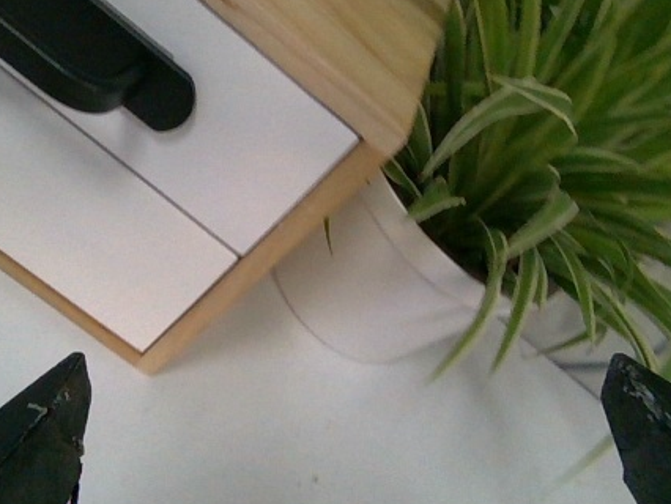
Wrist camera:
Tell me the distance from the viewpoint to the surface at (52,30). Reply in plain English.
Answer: The distance from the camera to the surface at (52,30) is 20.2 centimetres.
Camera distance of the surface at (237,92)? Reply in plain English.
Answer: The depth of the surface at (237,92) is 22.5 centimetres.
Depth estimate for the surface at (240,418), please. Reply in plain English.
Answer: From the lens, the surface at (240,418) is about 37.3 centimetres away.
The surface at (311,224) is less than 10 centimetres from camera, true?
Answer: no
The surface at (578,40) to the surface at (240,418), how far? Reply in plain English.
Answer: Measured point to point, the surface at (578,40) and the surface at (240,418) are 28.9 centimetres apart.
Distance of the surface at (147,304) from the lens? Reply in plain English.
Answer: The surface at (147,304) appears at a camera distance of 30.9 centimetres.
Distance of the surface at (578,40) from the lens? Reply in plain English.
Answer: Looking through the camera, the surface at (578,40) is about 35.3 centimetres away.
